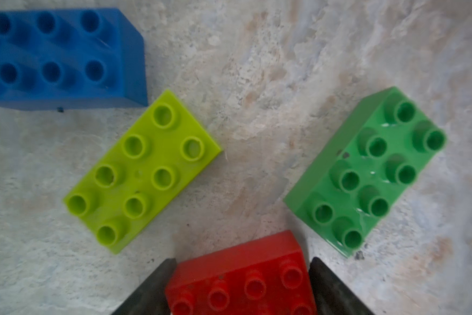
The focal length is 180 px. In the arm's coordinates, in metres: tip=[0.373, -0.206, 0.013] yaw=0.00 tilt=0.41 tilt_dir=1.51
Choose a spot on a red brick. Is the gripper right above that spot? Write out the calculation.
Red brick: at (243, 274)
Going straight down, the gripper lands at: (242, 263)
Offset right in the picture ≈ 0.000 m
Offset up in the picture ≈ 0.008 m (as if seen from straight overhead; perspective puts the point's pixel below the landing spot)
Picture right, in the arm's axes = (cos(yaw), sin(yaw)) = (cos(0.00), sin(0.00)) = (1.000, 0.000)
Picture up, in the arm's axes = (-sin(yaw), cos(yaw)) = (0.000, 1.000)
Move = offset right × picture right + offset up × picture up = 0.000 × (1.000, 0.000) + 0.008 × (0.000, 1.000) = (0.000, 0.008) m
New position = tip + move = (0.373, -0.206) + (0.000, 0.008) = (0.373, -0.198) m
Length of the move = √(0.000² + 0.008²) = 0.008 m
Lined up (within 0.02 m)? 0.008 < 0.02, so yes
